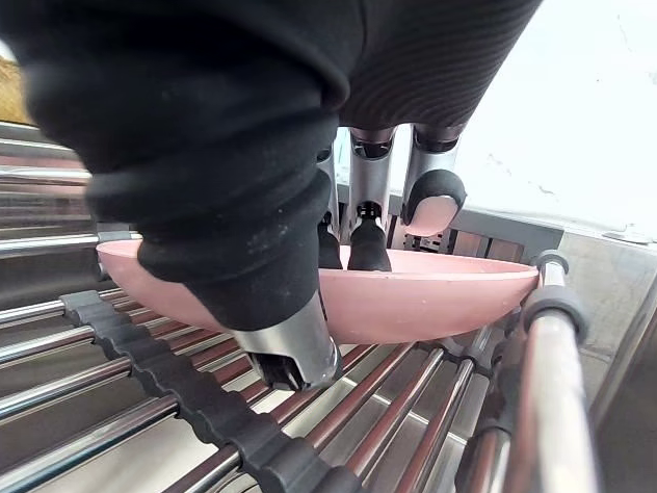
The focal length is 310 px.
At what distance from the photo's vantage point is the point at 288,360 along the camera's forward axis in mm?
79

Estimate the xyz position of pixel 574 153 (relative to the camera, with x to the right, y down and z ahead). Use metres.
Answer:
(0.264, -0.100, 0.348)

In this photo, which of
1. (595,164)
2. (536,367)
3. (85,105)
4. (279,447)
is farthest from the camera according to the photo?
(595,164)

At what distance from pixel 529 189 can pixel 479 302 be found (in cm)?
33.5

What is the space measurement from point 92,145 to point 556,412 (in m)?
0.09

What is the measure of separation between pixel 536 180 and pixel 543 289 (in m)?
0.32

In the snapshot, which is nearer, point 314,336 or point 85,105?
point 85,105

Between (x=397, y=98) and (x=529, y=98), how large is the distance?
0.38 metres

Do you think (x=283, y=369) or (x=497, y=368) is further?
(x=497, y=368)

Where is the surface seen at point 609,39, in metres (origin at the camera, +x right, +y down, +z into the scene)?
(0.286, -0.211, 0.327)

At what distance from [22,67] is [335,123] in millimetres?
49

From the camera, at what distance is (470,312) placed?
10.2 centimetres

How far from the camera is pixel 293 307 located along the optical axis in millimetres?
69

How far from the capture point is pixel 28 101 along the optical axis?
42mm

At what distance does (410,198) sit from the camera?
131 millimetres

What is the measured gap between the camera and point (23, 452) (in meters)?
0.11

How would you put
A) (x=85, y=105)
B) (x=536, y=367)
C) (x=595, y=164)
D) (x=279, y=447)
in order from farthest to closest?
(x=595, y=164)
(x=279, y=447)
(x=536, y=367)
(x=85, y=105)

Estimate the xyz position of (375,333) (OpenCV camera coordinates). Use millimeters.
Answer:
(15, 27, 98)

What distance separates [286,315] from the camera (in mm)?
69

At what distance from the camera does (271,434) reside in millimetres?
111

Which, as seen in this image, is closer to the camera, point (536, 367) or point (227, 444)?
point (536, 367)

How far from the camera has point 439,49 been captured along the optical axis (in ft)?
0.21

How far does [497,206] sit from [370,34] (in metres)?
0.38
